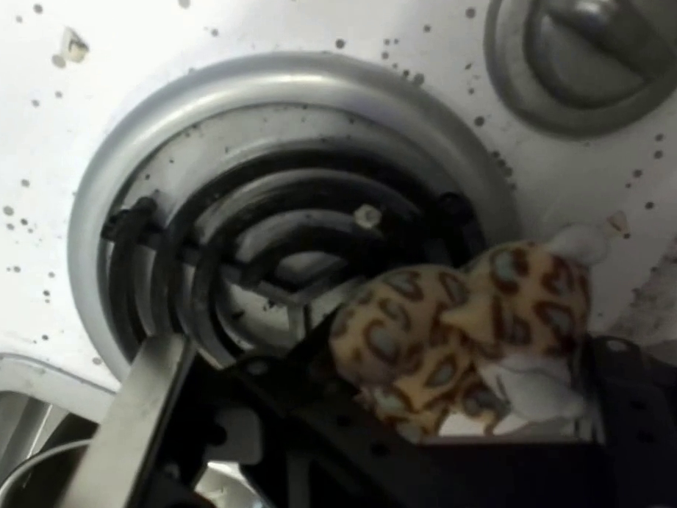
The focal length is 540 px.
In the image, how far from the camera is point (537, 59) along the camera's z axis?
0.454ft

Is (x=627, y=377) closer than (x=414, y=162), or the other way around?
(x=627, y=377)

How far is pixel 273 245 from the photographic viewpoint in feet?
0.52

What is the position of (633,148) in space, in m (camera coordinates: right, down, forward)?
(0.084, -0.030, 0.152)

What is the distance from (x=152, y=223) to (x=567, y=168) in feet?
0.40

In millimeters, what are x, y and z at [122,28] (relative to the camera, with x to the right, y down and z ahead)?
(-56, -59, 142)

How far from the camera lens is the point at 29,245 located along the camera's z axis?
0.560 feet

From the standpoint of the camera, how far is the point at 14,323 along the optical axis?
0.18 meters

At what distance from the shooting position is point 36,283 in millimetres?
177

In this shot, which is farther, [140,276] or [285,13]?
[140,276]

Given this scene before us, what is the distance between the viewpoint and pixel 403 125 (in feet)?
0.47

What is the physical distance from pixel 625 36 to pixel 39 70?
6.00 inches

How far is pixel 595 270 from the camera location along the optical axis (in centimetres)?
17.0

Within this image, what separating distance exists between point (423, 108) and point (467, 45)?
0.02 m

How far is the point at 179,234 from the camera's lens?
15.6cm

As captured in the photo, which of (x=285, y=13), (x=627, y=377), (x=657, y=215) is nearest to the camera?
(x=627, y=377)

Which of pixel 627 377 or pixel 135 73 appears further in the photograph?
pixel 135 73

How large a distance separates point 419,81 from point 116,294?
0.11m

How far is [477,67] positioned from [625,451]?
0.10m

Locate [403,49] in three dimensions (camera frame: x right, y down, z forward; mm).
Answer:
(17, -54, 142)

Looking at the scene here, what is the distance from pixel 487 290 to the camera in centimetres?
12.7

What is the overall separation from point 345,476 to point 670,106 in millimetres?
132

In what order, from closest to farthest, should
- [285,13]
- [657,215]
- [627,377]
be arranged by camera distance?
[627,377]
[285,13]
[657,215]
